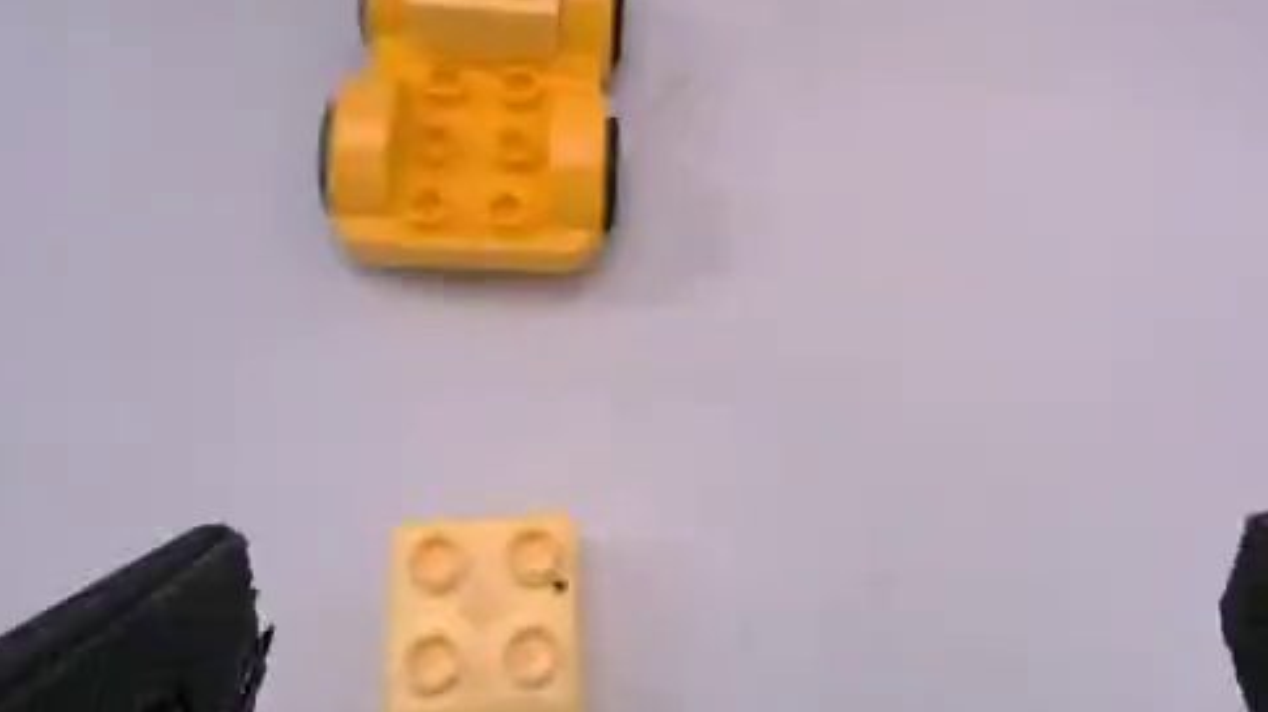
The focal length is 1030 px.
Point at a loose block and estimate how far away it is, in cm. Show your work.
Pixel: (483, 663)
Edges: (384, 666), (583, 666)
Apparent size = 583 - 384 = 199 px
Real size ≈ 3.2 cm
Distance from the camera = focal length × real size / apparent size = 1030 × 3.2 / 199 = 16.6 cm
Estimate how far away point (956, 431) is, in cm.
22.5
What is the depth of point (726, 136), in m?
0.258
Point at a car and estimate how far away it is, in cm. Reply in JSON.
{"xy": [478, 87], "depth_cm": 22.7}
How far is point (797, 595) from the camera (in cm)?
20.3
